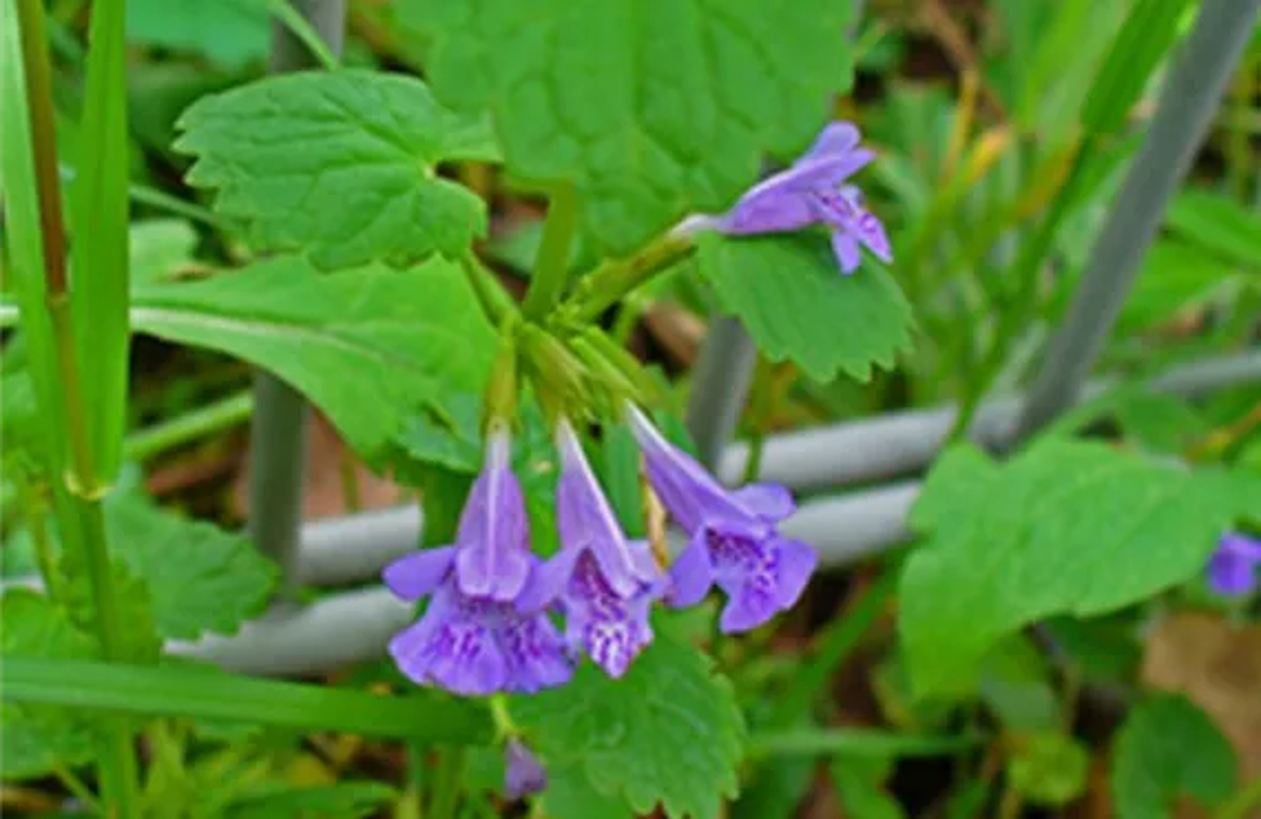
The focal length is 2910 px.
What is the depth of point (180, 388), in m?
0.457
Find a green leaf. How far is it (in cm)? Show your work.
Location: (337, 333)
Endpoints: (133, 306), (492, 355)
Size in the image = √((492 - 133)² + (355 - 306)²) = 362 px
Real size ≈ 4.1 cm
Distance = focal length · real size / size in the image = 2910 · 4.1 / 362 = 33.0 cm
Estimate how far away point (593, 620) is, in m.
0.278
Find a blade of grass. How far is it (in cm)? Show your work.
Location: (859, 742)
Endpoints: (748, 742), (981, 742)
Size in the image = 981 - 748 = 233 px
Real size ≈ 3.3 cm
Distance = focal length · real size / size in the image = 2910 · 3.3 / 233 = 41.2 cm
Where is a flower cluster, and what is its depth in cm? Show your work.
Location: (585, 572)
Endpoints: (390, 643), (788, 514)
Size in the image = √((788 - 390)² + (643 - 514)²) = 418 px
Real size ≈ 4.0 cm
Distance = focal length · real size / size in the image = 2910 · 4.0 / 418 = 27.8 cm
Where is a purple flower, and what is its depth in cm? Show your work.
Location: (478, 598)
Endpoints: (474, 693), (494, 432)
Size in the image = √((494 - 474)² + (693 - 432)²) = 262 px
Real size ≈ 2.5 cm
Distance = focal length · real size / size in the image = 2910 · 2.5 / 262 = 27.8 cm
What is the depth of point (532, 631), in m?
0.281
